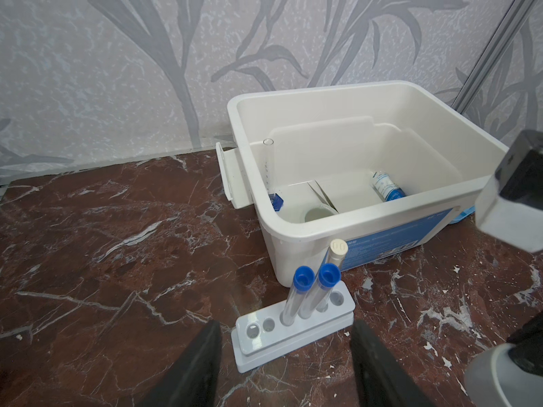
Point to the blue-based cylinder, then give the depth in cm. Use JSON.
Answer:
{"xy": [268, 165], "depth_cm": 36.3}

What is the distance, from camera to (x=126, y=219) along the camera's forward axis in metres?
0.41

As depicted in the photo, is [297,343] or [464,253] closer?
[297,343]

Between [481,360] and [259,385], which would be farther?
[259,385]

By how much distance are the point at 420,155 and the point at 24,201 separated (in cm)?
69.4

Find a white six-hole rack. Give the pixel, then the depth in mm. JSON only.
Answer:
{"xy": [293, 326], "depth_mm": 259}

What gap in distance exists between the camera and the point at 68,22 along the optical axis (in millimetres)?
363

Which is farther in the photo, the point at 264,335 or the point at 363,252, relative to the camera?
the point at 363,252

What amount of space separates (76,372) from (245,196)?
269 millimetres

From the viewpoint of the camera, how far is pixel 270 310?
267mm

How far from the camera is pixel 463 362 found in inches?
10.85

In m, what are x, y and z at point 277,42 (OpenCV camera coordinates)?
(0.014, -0.302, 0.457)

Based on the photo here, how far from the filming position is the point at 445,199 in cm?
21.4

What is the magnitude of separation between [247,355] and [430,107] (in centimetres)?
42.1

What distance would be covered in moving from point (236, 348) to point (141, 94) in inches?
17.75

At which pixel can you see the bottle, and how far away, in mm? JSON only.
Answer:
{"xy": [386, 185], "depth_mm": 426}

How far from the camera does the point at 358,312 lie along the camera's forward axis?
0.31 metres

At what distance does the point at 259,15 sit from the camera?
419 mm

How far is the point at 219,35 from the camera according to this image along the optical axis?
42.4 centimetres

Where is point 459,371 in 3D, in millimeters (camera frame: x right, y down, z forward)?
(236, 197, 270)
